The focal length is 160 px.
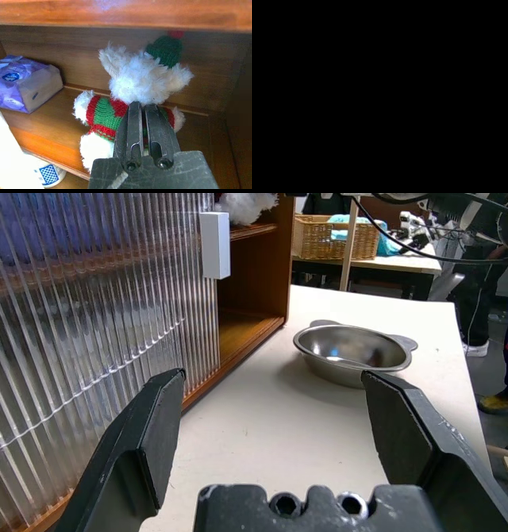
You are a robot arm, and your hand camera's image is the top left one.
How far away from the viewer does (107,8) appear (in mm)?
71

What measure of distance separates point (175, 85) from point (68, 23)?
8.2 cm

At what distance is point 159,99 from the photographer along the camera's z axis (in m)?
0.115

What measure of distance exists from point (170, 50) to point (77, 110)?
100 millimetres

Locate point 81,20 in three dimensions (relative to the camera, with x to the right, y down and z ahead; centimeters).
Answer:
(-2.2, -3.8, 7.9)

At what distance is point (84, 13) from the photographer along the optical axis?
76 millimetres

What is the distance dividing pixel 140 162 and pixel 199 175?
0.070 feet

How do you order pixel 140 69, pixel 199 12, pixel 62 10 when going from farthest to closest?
1. pixel 140 69
2. pixel 62 10
3. pixel 199 12

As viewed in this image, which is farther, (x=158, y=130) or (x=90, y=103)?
(x=90, y=103)

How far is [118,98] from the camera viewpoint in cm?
12.3

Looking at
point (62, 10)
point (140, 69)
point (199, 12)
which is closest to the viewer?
point (199, 12)

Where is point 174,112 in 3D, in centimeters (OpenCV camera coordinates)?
(4.2, 1.5, 12.8)

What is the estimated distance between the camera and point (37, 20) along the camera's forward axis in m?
0.088

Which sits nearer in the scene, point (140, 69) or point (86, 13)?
point (86, 13)

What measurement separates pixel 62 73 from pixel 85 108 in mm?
300

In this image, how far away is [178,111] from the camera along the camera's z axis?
0.134 m

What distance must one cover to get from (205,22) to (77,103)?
12.6cm

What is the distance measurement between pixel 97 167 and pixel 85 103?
0.087m

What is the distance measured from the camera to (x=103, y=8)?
0.072 meters

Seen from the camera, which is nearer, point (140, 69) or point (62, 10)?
point (62, 10)

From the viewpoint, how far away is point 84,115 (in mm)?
139

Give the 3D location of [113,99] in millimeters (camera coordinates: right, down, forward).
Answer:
(-9, 4, 127)

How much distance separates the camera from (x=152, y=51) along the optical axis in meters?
0.118
